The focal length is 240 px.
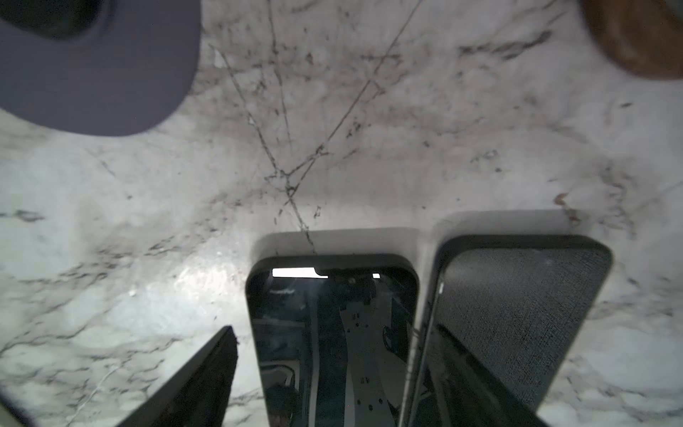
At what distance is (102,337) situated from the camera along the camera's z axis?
11.3 cm

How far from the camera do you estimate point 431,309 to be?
0.104 metres

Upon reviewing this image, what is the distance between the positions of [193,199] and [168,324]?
62 mm

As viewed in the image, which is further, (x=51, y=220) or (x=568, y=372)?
(x=568, y=372)

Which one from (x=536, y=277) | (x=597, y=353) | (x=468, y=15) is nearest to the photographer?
(x=468, y=15)

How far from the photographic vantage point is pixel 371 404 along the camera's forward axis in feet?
0.399

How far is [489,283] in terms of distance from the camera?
0.322ft

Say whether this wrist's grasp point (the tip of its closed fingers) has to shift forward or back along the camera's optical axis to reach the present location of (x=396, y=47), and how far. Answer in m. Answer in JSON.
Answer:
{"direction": "back", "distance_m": 0.017}

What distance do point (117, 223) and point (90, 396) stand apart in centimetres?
10.3

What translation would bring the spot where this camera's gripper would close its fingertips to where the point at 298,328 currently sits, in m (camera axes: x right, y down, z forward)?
(-0.013, -0.001, 0.007)

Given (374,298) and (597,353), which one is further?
(597,353)

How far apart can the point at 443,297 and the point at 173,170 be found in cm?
11.6

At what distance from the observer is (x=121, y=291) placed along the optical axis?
0.104 meters

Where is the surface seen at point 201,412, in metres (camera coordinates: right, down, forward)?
(-0.041, 0.062, 0.076)

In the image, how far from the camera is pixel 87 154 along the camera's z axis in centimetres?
8.4

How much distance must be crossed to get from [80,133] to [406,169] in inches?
4.52

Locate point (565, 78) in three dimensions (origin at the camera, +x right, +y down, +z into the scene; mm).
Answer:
(81, -40, 82)

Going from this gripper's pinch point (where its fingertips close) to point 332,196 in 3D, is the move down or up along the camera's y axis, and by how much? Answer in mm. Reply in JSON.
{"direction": "up", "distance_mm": 53}

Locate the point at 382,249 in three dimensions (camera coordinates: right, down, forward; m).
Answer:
(0.022, 0.018, 0.102)

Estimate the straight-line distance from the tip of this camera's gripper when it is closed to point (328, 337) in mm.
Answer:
11

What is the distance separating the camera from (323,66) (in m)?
0.078

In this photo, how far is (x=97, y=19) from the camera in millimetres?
69

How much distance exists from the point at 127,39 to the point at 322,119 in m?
0.062

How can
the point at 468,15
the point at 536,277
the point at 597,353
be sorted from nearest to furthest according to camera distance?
the point at 468,15
the point at 536,277
the point at 597,353

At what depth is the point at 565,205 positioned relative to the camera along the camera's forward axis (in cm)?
9.9

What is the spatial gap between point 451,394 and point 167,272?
0.117 metres
